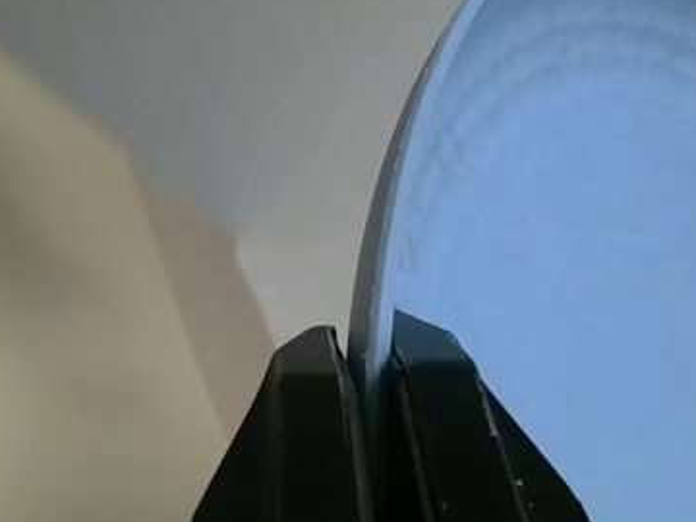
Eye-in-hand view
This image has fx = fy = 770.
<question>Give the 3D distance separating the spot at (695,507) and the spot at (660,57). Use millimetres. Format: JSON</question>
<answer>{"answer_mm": 88}</answer>
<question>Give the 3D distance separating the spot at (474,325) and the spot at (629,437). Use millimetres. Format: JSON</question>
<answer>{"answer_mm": 37}</answer>
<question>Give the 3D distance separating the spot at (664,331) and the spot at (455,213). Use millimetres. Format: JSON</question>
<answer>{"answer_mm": 52}</answer>
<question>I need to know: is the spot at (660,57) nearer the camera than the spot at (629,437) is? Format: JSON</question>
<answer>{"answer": false}</answer>
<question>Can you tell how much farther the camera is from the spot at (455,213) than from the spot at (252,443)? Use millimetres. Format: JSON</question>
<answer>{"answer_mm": 56}</answer>
